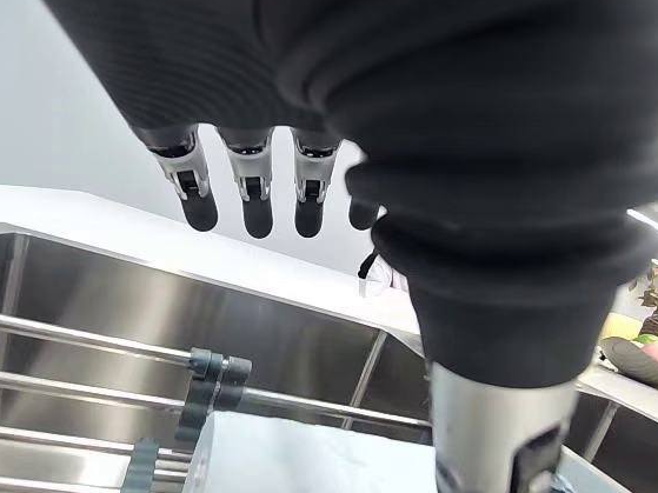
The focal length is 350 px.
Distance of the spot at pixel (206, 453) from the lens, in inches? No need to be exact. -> 4 inches
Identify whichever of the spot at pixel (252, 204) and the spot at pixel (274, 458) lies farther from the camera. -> The spot at pixel (252, 204)
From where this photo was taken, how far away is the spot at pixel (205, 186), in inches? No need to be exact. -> 6 inches
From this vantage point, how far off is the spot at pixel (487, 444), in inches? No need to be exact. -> 3 inches
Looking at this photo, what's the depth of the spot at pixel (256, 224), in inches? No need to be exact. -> 8 inches
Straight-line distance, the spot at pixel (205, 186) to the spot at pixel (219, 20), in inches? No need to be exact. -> 4 inches
